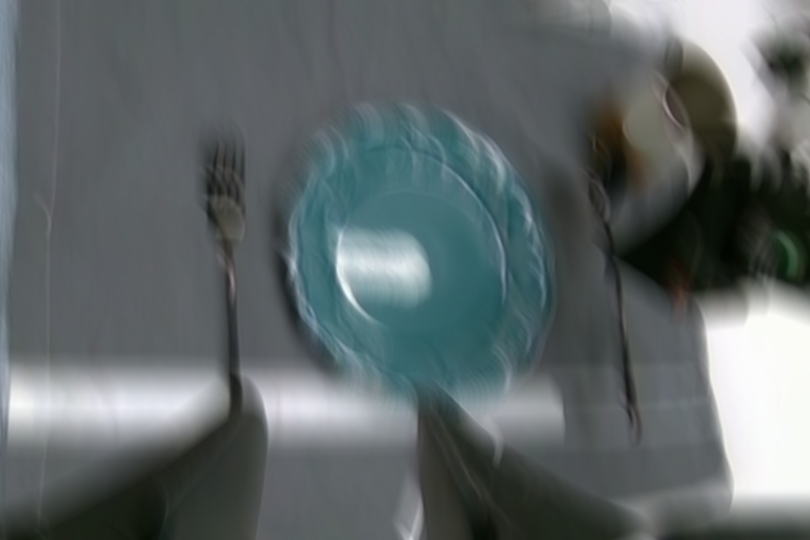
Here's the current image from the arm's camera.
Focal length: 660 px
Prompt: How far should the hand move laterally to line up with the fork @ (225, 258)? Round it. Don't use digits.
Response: Left by eight centimetres.

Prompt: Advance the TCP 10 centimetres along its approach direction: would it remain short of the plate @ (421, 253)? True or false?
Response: True.

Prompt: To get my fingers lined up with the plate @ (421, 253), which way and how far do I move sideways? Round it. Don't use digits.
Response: Right by five centimetres.

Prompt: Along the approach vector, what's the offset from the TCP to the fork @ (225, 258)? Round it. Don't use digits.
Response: Twenty-two centimetres.

